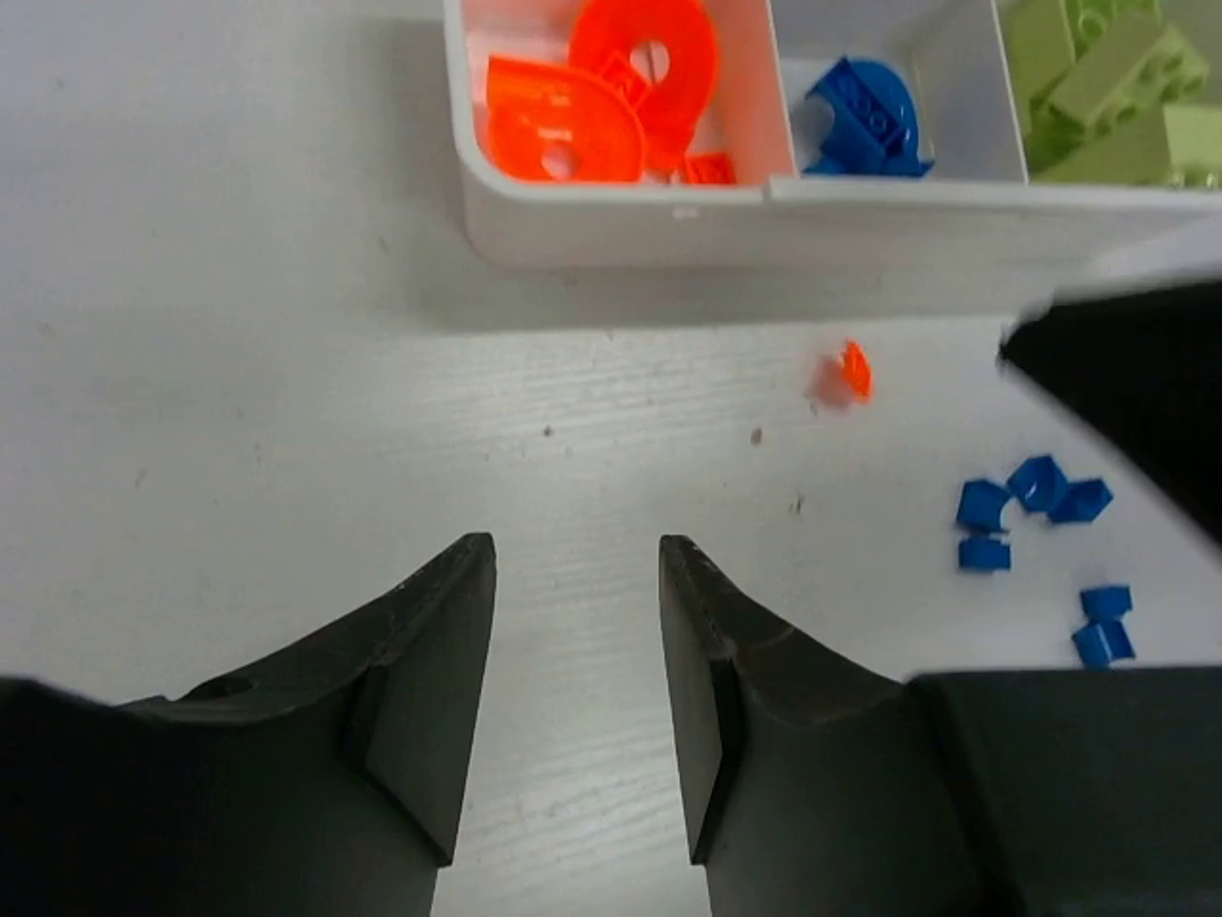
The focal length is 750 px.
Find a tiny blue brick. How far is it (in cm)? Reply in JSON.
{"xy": [982, 554], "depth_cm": 26.0}
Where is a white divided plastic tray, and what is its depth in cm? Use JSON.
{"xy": [974, 214], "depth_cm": 21.6}
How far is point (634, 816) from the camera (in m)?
0.219
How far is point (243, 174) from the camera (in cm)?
21.0
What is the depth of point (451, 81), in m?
0.168
